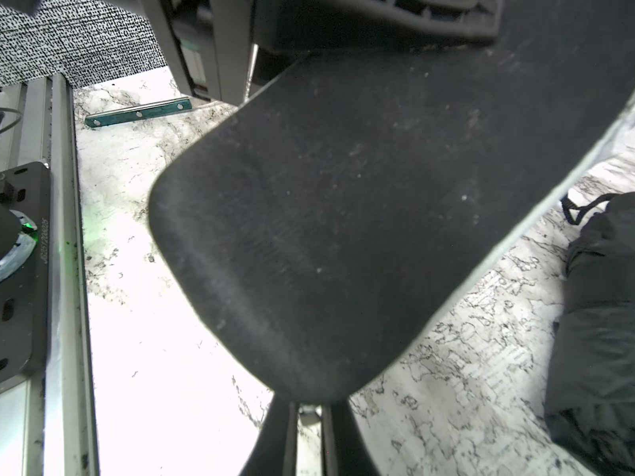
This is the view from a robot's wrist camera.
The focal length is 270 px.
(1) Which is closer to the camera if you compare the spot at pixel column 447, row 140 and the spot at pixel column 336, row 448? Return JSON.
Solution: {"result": "spot at pixel column 336, row 448"}
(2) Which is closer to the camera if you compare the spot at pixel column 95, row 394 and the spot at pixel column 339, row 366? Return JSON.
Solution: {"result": "spot at pixel column 339, row 366"}
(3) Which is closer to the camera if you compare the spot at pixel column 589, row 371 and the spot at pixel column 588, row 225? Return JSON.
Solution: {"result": "spot at pixel column 589, row 371"}
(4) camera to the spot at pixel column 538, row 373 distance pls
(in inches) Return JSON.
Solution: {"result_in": 6.5}
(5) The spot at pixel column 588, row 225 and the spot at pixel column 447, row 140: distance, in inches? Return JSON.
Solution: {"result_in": 7.0}
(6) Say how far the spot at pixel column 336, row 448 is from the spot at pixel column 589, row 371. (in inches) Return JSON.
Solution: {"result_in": 5.7}
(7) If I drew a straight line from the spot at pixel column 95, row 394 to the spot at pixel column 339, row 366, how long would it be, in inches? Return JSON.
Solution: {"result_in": 6.8}
